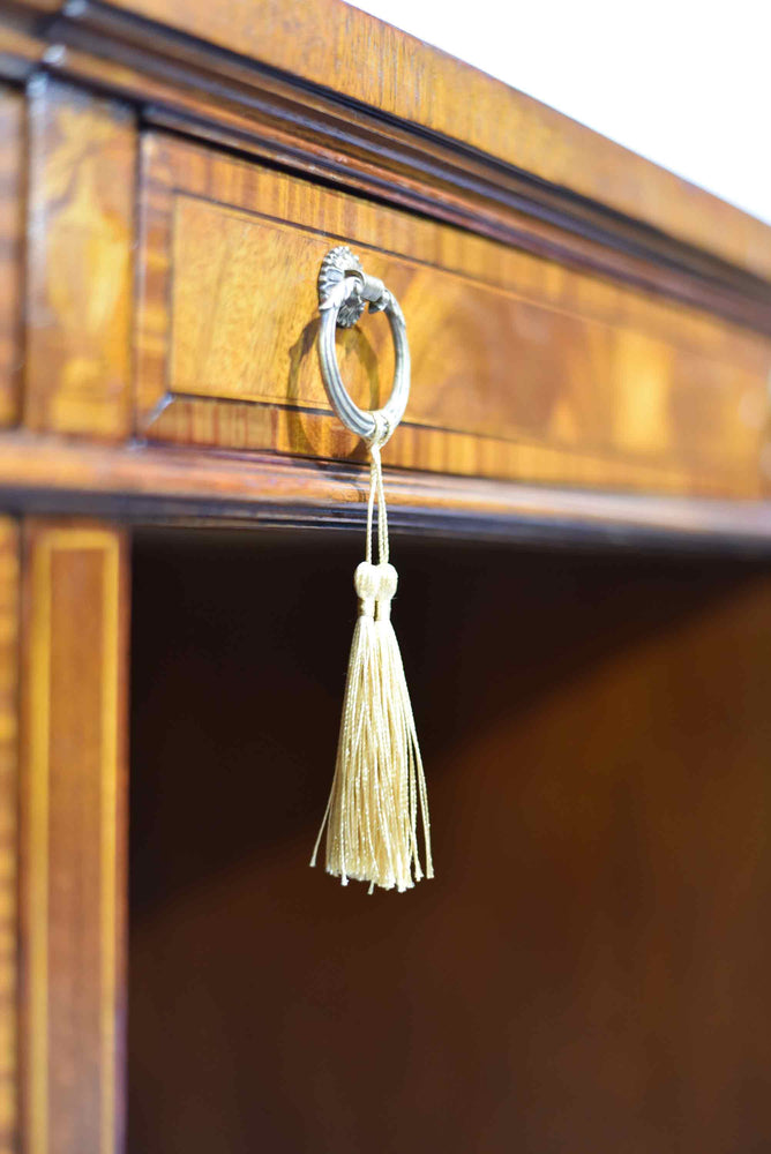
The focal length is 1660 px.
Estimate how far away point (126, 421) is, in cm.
38.5
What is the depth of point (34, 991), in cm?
36.4
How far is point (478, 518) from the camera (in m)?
0.49
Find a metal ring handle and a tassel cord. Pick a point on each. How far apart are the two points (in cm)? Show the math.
Metal ring handle: pixel (344, 314), depth ≈ 44.6 cm
Tassel cord: pixel (376, 733), depth ≈ 44.1 cm
Gap in the image plane ≈ 11.2 cm
Depth gap = 44.6 − 44.1 = 0.5 cm
Straight-line distance = √(gap in the image plane² + depth gap²) = √(11.2² + 0.5²) = 11.2 cm
